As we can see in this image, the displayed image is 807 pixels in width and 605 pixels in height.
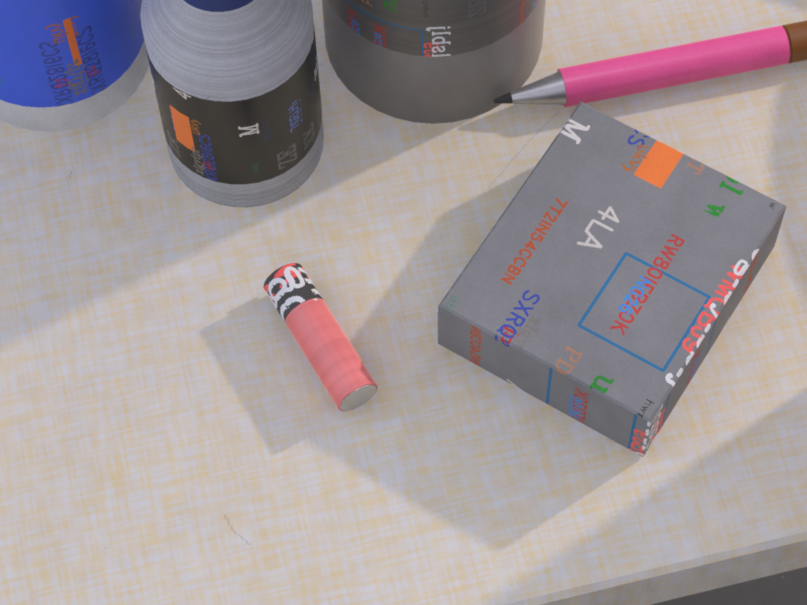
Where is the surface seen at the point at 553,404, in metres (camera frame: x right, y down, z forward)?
(0.047, 0.032, 0.650)

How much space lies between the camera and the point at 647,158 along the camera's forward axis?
2.175 feet

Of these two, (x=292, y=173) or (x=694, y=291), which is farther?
(x=292, y=173)

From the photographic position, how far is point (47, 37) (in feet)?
2.15

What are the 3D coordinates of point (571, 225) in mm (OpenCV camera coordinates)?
(53, -24, 652)

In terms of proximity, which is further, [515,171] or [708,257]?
[515,171]

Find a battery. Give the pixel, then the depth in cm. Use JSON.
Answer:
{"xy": [320, 337], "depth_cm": 65.0}

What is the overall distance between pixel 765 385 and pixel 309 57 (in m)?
0.18

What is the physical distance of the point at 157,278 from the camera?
0.68 meters

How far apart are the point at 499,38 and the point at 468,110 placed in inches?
1.45

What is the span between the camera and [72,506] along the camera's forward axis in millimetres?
640

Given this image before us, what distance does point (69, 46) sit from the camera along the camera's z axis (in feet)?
2.18

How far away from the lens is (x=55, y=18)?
2.130 feet

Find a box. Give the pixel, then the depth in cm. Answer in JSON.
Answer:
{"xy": [609, 276], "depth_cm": 64.3}

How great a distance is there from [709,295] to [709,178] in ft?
0.14

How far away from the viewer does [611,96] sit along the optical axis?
70.0 centimetres

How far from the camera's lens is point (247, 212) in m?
0.69

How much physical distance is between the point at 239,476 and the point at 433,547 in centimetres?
6.4
